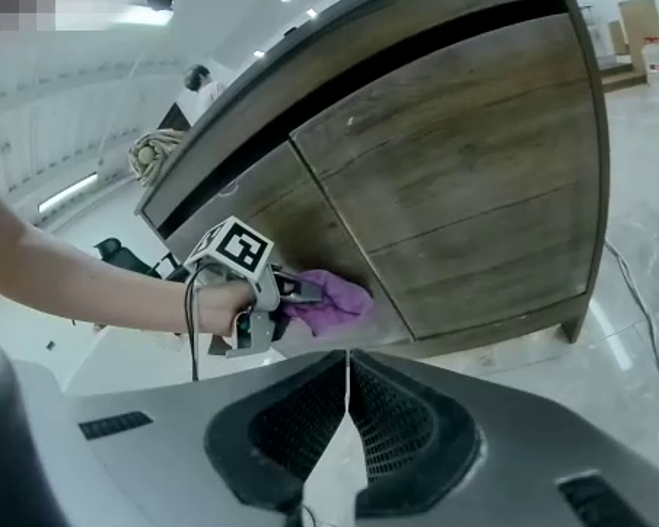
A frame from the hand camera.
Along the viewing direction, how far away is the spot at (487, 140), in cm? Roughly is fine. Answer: Estimated at 19 centimeters.
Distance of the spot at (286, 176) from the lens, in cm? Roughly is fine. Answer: 28 centimeters.
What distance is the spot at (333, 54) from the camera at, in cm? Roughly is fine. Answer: About 17 centimeters.
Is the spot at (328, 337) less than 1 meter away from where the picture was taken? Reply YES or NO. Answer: YES
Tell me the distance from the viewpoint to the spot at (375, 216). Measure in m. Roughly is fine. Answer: Its depth is about 0.29 meters.
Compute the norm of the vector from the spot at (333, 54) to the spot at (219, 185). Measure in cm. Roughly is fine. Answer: roughly 24 centimeters
